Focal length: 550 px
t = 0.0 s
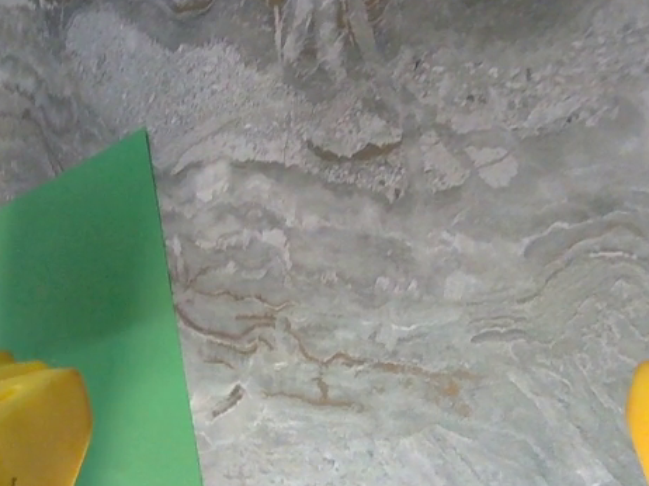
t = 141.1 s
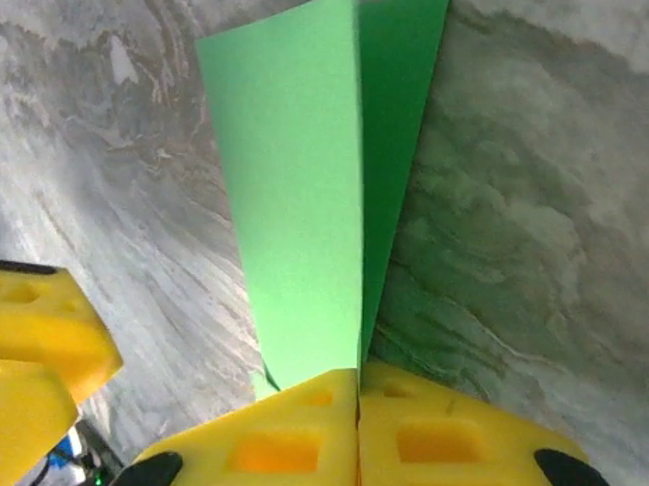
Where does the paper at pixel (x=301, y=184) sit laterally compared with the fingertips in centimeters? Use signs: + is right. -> -1.3
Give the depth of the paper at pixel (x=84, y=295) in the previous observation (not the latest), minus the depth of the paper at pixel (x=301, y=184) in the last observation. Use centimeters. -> 16.3
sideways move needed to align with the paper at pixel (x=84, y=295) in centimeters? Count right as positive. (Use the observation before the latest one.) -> -14.4
